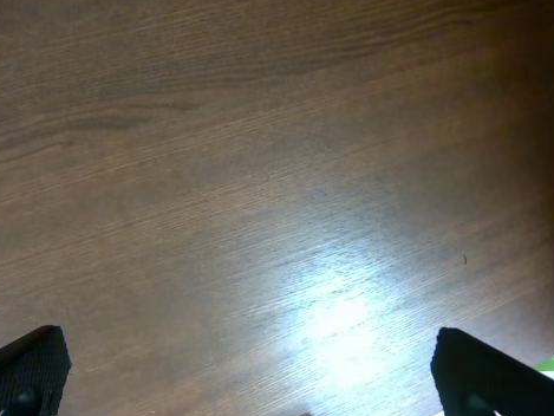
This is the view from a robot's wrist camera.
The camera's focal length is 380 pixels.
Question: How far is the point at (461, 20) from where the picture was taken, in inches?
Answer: Maybe 14.4 in.

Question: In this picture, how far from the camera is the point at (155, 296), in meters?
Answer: About 0.318 m.

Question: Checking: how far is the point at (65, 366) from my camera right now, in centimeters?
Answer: Its depth is about 9.2 cm.

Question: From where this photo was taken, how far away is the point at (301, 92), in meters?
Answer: It's roughly 0.329 m from the lens.

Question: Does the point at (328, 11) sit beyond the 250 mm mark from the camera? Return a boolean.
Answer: True

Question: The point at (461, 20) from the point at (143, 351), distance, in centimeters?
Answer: Roughly 41.4 cm in a straight line.

